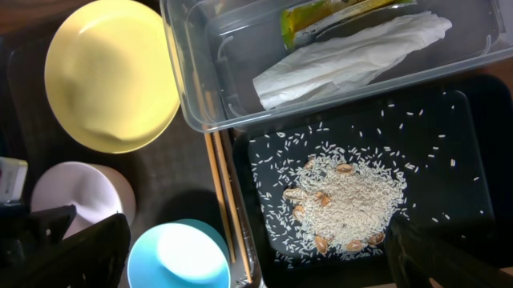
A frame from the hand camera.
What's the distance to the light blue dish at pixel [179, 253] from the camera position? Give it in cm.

33.2 centimetres

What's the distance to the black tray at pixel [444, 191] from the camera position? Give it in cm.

28.4 centimetres

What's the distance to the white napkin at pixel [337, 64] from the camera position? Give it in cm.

26.7 centimetres

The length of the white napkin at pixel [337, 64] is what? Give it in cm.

19.3 centimetres

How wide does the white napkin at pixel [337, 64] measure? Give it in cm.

5.3 centimetres

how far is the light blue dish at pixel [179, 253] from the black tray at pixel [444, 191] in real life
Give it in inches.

12.7 inches

